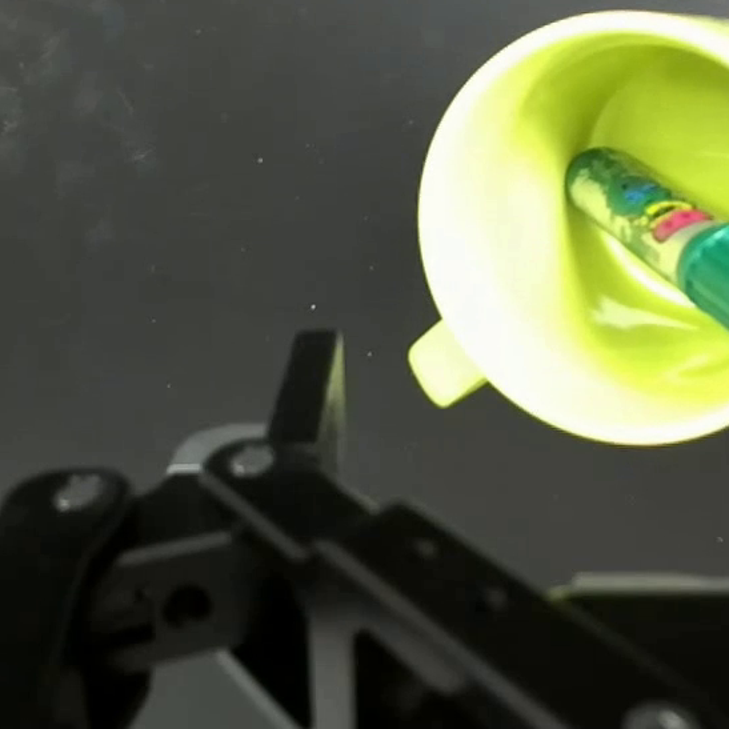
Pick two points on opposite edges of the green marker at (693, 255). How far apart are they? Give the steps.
Actual size ≈ 1.6 cm
Opposite edges: (672, 284), (721, 219)
Size in pixels = √((721 - 672)² + (284 - 219)²) = 81 px
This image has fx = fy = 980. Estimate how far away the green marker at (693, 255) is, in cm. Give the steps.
Depth = focal length × actual size / size in pixels = 980 × 1.6 / 81 = 19.4 cm
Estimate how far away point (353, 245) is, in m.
0.347
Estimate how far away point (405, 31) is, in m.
0.319
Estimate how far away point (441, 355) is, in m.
0.236
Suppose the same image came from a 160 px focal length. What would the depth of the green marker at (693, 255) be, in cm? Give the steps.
Depth = focal length × actual size / size in pixels = 160 × 1.6 / 81 = 3.2 cm
